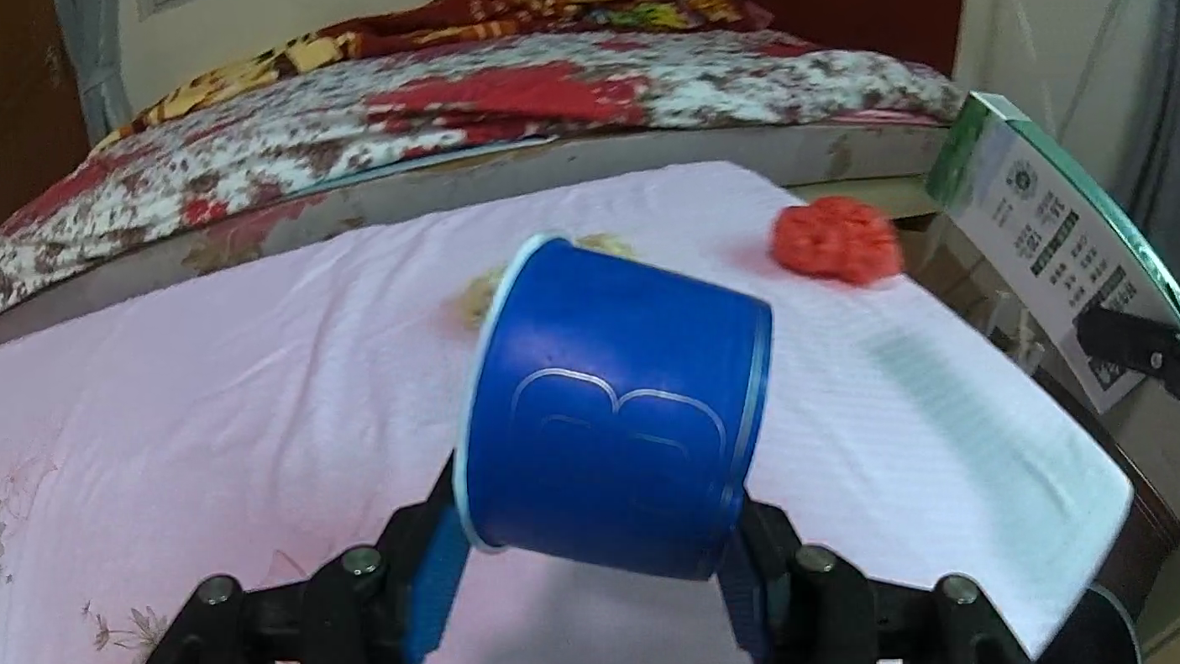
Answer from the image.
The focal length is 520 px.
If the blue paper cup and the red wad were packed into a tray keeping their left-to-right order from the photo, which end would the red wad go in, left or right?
right
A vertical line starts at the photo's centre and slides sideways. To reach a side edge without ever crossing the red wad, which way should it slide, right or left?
left
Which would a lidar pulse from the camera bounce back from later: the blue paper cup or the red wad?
the red wad
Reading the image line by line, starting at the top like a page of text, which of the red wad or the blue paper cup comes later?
the blue paper cup
